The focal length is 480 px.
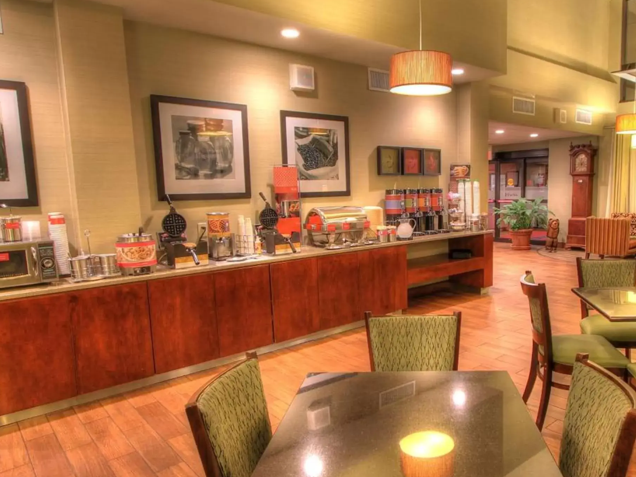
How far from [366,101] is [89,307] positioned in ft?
11.8

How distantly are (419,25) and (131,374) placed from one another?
4.19 m

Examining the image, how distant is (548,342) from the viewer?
2627 mm

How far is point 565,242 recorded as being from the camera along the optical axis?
1055cm

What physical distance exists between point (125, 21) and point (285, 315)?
2.81m

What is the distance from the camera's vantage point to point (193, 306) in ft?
13.2

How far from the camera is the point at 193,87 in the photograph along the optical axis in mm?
4513

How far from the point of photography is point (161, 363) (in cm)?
393

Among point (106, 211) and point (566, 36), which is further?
point (566, 36)

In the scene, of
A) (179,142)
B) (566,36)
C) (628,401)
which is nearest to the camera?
(628,401)

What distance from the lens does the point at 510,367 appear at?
3.71 metres

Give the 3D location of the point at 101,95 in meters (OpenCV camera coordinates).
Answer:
(-1.58, -1.07, 3.90)

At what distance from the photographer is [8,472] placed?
9.52ft

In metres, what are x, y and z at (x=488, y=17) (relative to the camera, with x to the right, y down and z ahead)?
(2.06, -2.66, 5.53)

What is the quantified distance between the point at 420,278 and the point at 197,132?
2.89m

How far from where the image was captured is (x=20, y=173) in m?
3.87

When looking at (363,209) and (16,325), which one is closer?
(16,325)

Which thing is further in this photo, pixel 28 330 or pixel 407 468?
pixel 28 330

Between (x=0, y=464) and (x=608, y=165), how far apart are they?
1118 cm

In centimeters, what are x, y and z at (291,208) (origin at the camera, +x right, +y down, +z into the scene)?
(-23, -29, 482)

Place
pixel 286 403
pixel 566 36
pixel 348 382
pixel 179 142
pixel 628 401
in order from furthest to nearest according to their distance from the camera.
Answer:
pixel 566 36 → pixel 179 142 → pixel 286 403 → pixel 348 382 → pixel 628 401

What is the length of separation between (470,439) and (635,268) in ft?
9.12

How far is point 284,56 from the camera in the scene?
16.3 ft
